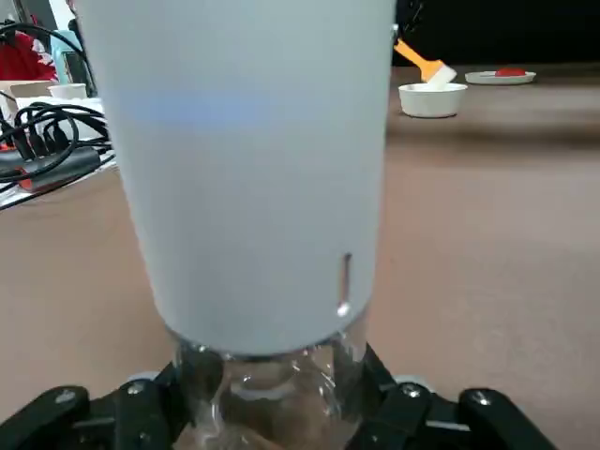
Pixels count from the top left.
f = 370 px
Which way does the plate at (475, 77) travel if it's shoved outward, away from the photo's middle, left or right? right
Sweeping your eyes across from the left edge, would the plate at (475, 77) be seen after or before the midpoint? after
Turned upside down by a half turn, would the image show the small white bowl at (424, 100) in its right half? no
